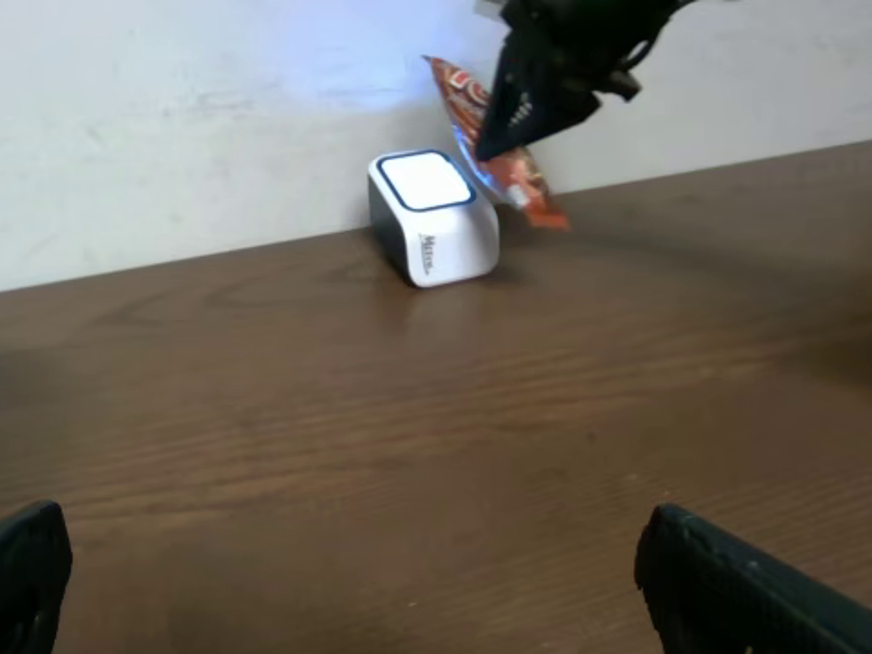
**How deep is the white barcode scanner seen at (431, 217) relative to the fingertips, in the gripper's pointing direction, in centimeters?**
41.5 cm

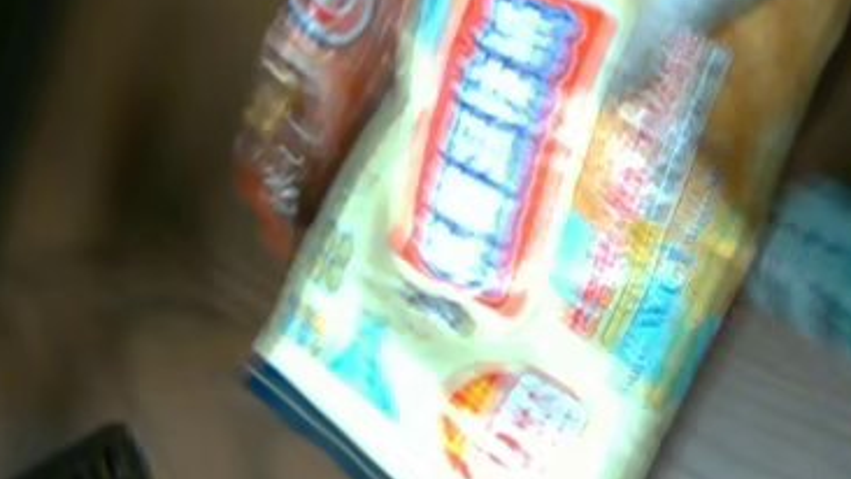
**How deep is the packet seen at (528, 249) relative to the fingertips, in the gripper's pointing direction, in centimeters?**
9.2 cm

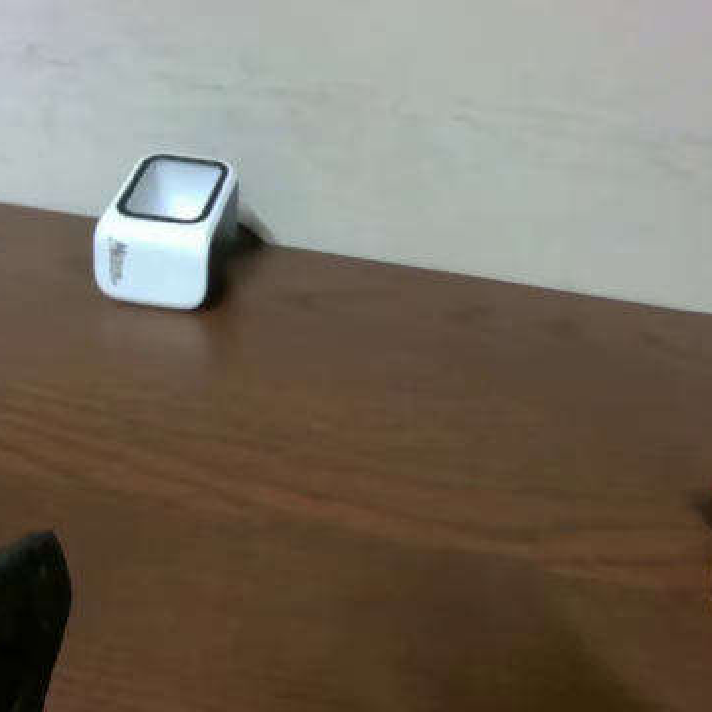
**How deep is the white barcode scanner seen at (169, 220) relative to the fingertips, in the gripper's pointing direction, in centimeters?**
39.6 cm

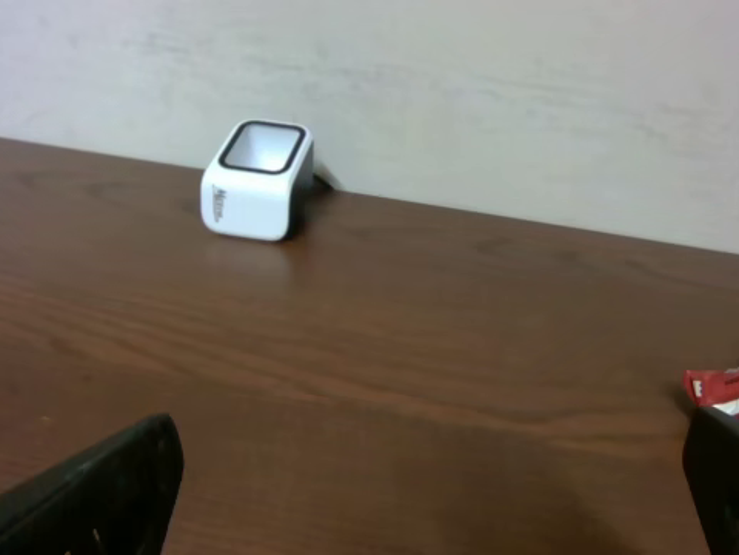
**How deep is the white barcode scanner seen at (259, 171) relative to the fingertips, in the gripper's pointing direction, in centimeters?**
39.6 cm

